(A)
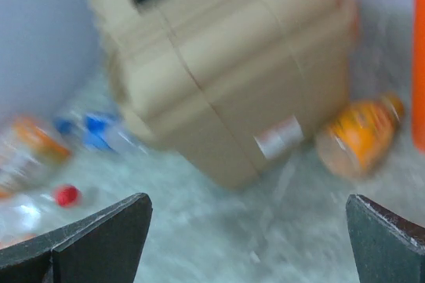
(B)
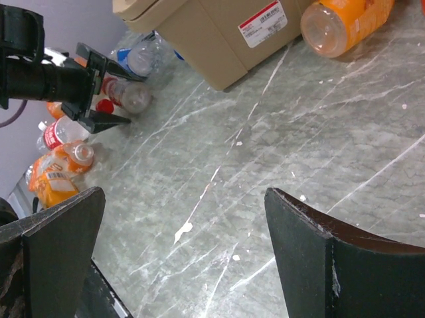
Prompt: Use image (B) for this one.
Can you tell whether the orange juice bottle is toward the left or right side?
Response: right

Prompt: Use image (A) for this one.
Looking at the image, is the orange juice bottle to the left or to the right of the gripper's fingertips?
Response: right

